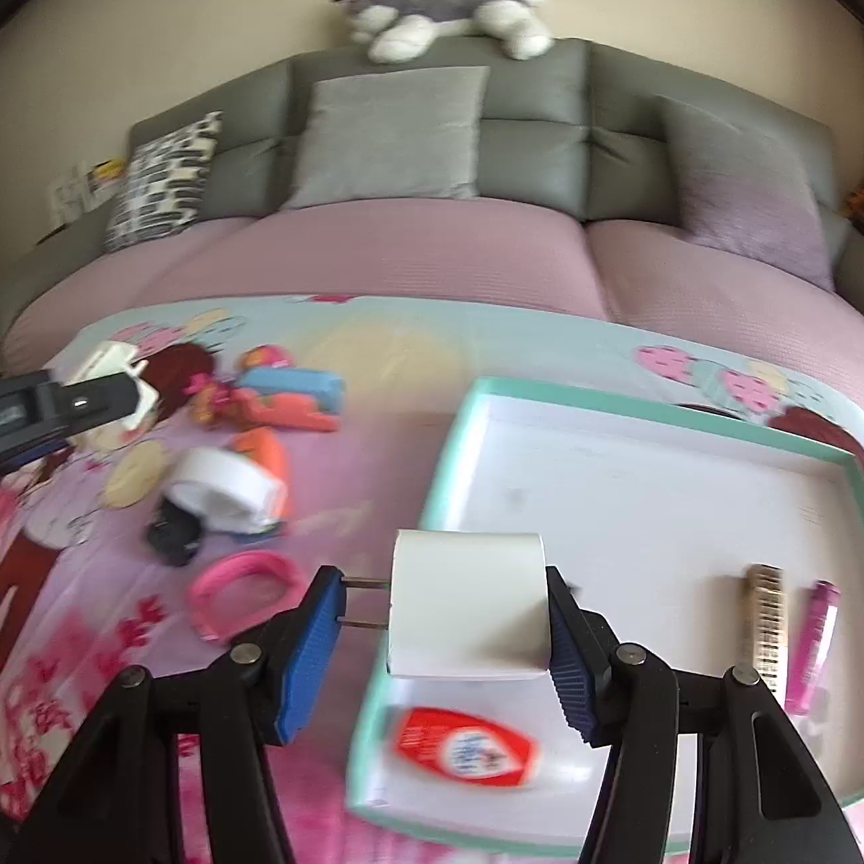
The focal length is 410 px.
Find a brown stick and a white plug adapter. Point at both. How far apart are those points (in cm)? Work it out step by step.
Brown stick: at (767, 617), depth ≈ 14.0 cm
White plug adapter: at (466, 604), depth ≈ 10.0 cm
Offset across the image ≈ 15.8 cm
Depth offset = 14.0 - 10.0 = 4.0 cm
Straight-line distance = √(offset across the image² + depth offset²) = √(15.8² + 4.0²) = 16.3 cm
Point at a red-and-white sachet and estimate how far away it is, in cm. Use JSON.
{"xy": [466, 747], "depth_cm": 12.5}
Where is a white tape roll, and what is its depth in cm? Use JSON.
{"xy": [225, 486], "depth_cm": 16.9}
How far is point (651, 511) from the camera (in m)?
0.20
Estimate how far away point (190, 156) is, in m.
0.72
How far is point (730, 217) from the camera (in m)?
0.52
